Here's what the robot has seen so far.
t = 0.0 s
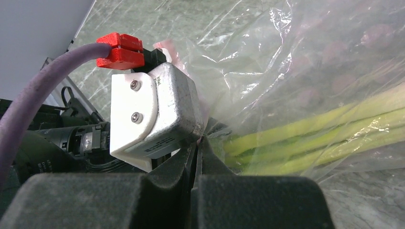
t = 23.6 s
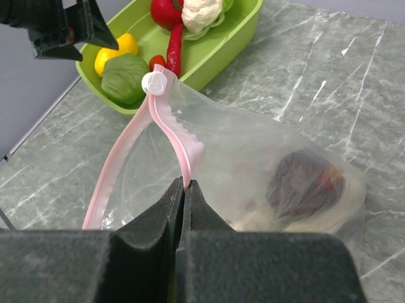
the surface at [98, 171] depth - 52.6 cm
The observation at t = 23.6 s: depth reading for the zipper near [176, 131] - 16.1 cm
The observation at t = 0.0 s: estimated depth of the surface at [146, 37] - 42.4 cm
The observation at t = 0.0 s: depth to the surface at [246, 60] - 31.7 cm
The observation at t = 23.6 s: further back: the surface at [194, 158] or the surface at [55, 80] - the surface at [55, 80]
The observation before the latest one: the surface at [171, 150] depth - 13.3 cm
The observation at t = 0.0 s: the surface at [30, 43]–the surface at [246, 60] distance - 57.7 cm
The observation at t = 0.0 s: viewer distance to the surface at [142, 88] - 11.2 cm
